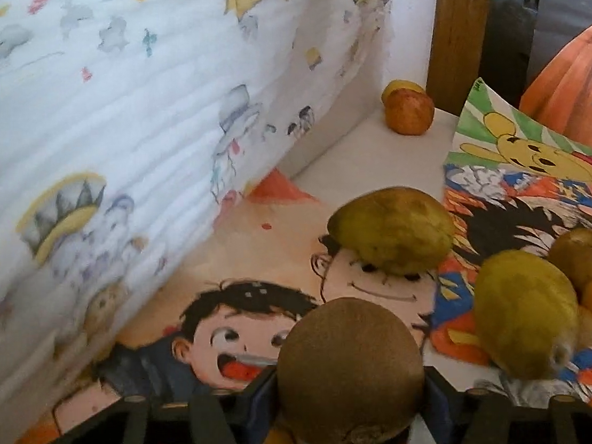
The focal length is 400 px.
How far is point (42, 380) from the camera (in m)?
0.104
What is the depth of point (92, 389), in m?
0.143
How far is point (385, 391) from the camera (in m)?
0.121
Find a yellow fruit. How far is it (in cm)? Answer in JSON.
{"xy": [525, 302], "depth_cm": 16.0}
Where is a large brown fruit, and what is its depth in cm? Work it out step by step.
Location: (350, 361)
Endpoints: (277, 382), (422, 364)
Apparent size = √((422 - 277)² + (382 - 364)²) = 146 px
Real size ≈ 4.9 cm
Depth = focal length · real size / apparent size = 400 · 4.9 / 146 = 13.4 cm
